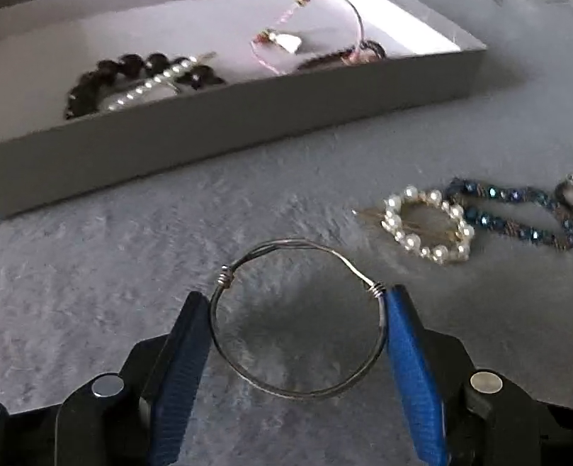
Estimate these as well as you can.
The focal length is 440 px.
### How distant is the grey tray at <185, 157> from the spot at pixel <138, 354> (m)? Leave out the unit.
0.103

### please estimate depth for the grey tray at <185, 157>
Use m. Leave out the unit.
0.175

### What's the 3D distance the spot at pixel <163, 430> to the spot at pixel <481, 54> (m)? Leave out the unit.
0.262

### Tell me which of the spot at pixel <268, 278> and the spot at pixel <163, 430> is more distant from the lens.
spot at pixel <268, 278>

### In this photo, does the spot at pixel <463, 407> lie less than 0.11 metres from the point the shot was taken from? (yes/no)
Yes

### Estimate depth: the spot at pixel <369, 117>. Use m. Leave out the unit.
0.223

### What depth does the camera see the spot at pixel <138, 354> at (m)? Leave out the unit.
0.091

